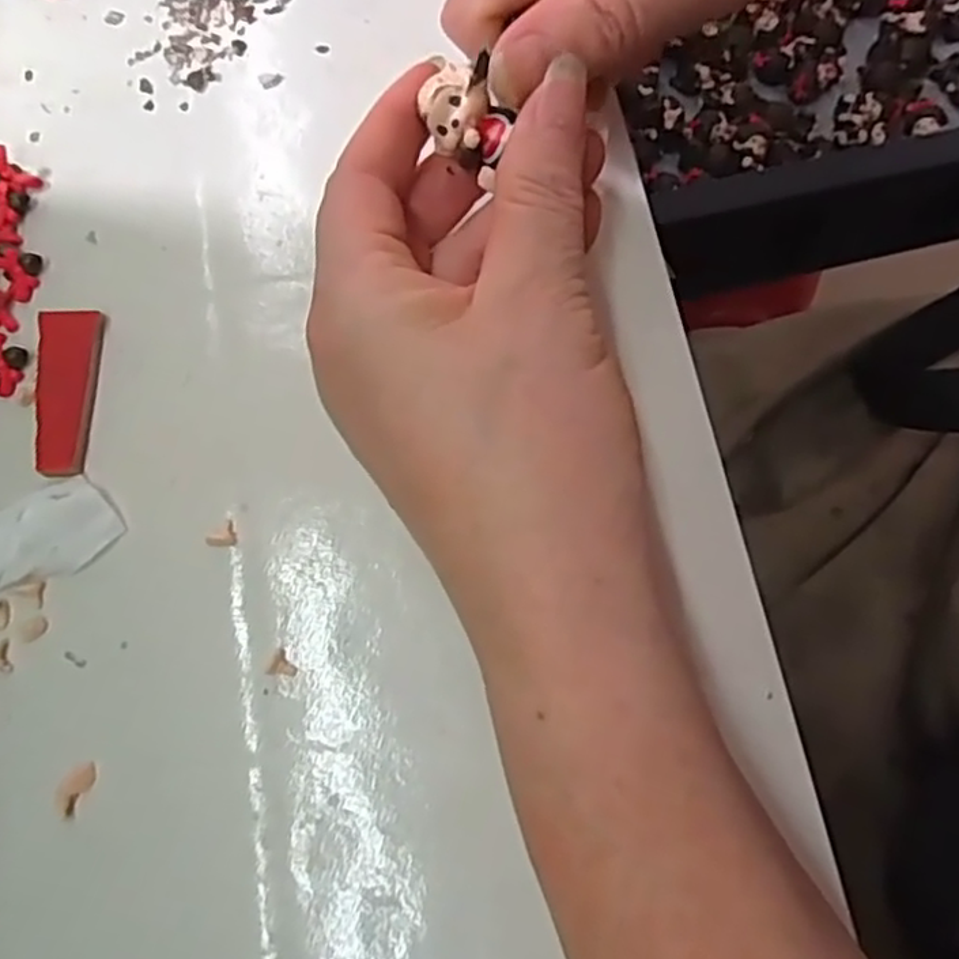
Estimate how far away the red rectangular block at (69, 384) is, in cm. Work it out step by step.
Edge pixels: (71, 310), (64, 478)
True span ≈ 4.9 cm
Span in the image = √((71 − 64)² + (478 − 310)²) = 168 px
Focal length ≈ 830 px
Distance from the camera = focal length × true span / span in the image = 830 × 4.9 / 168 = 24.2 cm
